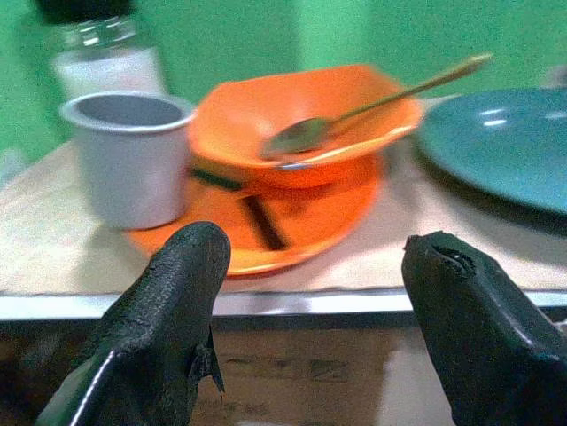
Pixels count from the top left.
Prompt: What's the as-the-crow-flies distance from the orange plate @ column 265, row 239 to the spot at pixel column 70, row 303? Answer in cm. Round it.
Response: That's roughly 13 centimeters.

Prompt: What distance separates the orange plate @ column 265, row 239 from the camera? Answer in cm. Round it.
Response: 26 centimeters from the camera.

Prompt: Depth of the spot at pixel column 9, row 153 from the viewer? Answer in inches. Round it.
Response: About 14 inches from the camera.

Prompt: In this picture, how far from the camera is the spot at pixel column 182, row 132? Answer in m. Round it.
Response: It's roughly 0.24 meters from the lens.

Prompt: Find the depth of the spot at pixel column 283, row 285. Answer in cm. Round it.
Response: Approximately 23 centimeters.

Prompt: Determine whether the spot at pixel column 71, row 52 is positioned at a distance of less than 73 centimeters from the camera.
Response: yes

